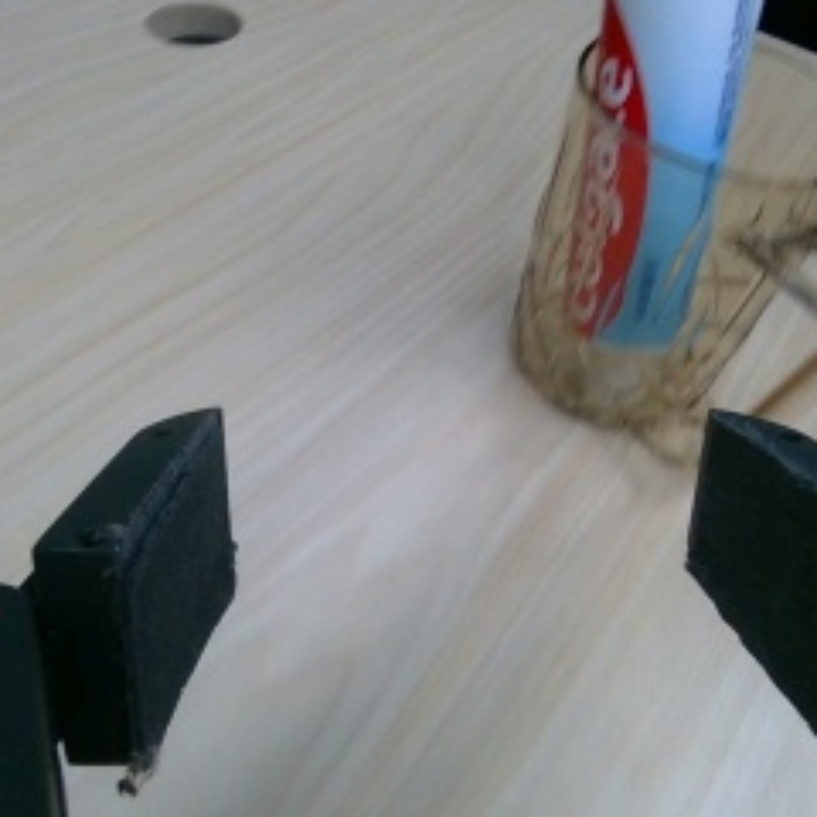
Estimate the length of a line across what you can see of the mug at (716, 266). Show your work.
Physical span ~ 12.7 cm
Edges: (664, 458), (777, 47)
Apparent span = sqrt((777 - 664)**2 + (458 - 47)**2) = 426 px
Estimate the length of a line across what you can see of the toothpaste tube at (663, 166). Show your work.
Physical span ~ 3.3 cm
Edges: (585, 149), (711, 178)
Apparent span = sqrt((711 - 585)**2 + (178 - 149)**2) = 129 px
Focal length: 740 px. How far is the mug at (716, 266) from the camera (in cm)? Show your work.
Depth = focal length * physical span / apparent span = 740 * 12.7 / 426 = 22.1 cm
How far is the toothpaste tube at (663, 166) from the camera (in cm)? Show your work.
Depth = focal length * physical span / apparent span = 740 * 3.3 / 129 = 18.9 cm
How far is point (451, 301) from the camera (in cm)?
27.7
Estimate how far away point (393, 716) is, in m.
0.18
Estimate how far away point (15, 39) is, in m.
0.36
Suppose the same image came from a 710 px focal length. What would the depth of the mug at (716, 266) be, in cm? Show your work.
Depth = focal length * physical span / apparent span = 710 * 12.7 / 426 = 21.2 cm
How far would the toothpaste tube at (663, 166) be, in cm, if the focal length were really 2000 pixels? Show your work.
Depth = focal length * physical span / apparent span = 2000 * 3.3 / 129 = 51.2 cm
